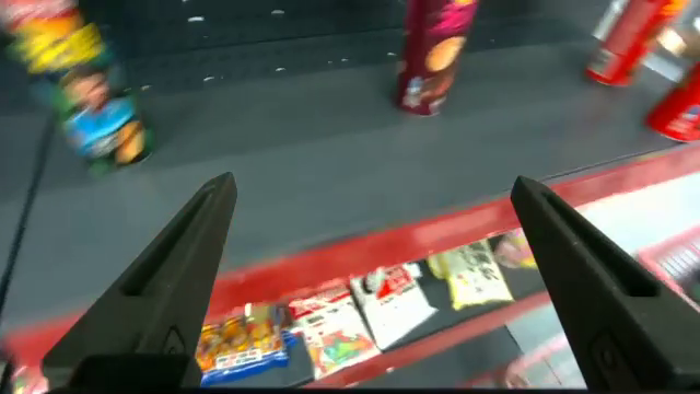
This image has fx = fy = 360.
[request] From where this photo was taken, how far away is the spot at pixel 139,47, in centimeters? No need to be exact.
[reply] About 41 centimeters.
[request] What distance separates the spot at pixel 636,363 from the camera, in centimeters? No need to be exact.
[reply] Roughly 7 centimeters from the viewpoint.
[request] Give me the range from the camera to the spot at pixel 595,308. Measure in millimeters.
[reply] It's roughly 83 millimeters from the lens.
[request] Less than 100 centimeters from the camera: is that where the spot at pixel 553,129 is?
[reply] yes
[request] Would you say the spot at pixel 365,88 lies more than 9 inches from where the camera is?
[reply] yes
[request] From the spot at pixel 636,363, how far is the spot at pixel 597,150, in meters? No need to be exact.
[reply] Looks like 0.42 meters.
